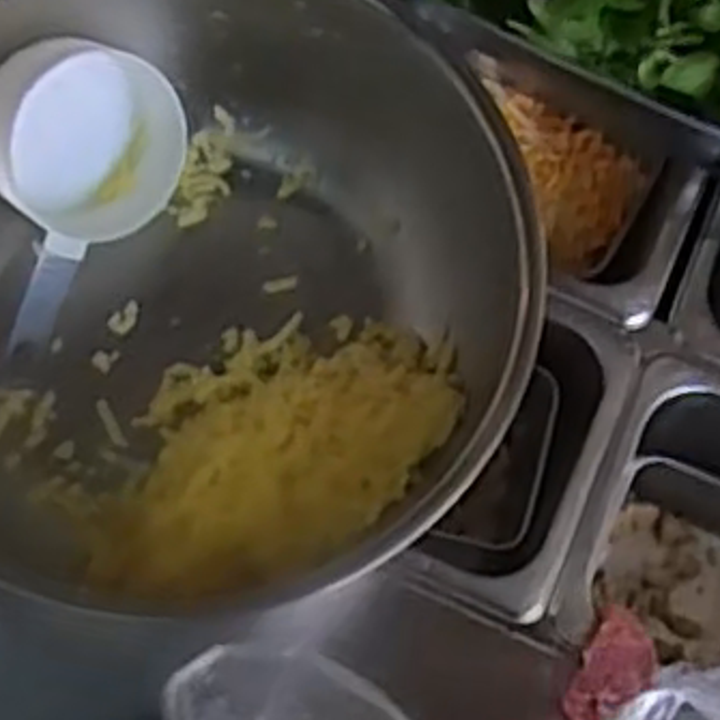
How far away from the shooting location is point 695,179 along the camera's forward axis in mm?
701

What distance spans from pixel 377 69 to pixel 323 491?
198 mm

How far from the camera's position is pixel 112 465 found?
62.2 centimetres

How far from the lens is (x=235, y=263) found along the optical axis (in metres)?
0.659

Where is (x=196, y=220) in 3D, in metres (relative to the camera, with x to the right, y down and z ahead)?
(-0.084, -0.072, 0.661)

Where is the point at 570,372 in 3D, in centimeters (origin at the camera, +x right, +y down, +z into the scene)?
(10.9, 0.7, 67.8)

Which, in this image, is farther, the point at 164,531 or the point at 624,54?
the point at 624,54

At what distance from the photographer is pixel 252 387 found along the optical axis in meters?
0.620

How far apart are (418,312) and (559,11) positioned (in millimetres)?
180

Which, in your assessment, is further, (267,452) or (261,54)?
(261,54)

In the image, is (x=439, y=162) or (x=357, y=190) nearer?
(x=439, y=162)

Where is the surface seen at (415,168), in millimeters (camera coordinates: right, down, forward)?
(26, -90, 613)

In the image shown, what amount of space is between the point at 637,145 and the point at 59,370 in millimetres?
363

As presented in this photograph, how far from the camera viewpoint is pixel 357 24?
1.992 feet

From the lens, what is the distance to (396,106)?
0.610 meters

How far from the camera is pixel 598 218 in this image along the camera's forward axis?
76.1 cm

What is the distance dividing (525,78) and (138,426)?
0.320 metres

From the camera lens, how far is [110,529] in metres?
0.594

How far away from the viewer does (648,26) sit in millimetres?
684

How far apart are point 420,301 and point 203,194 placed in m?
0.126

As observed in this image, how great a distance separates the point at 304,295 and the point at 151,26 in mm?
155
